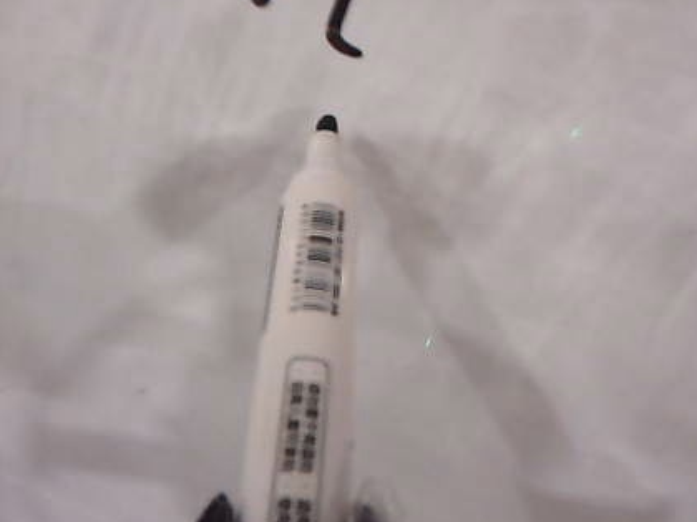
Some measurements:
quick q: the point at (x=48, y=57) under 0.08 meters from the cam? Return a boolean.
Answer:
False
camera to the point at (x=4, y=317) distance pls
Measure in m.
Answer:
The depth is 0.218 meters.
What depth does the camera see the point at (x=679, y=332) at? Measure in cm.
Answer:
I'd estimate 17.5 centimeters.
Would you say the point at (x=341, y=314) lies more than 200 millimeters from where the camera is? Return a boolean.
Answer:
False
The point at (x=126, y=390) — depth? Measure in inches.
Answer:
Depth: 8.8 inches.
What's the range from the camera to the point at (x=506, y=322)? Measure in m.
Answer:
The point at (x=506, y=322) sits about 0.183 meters away.
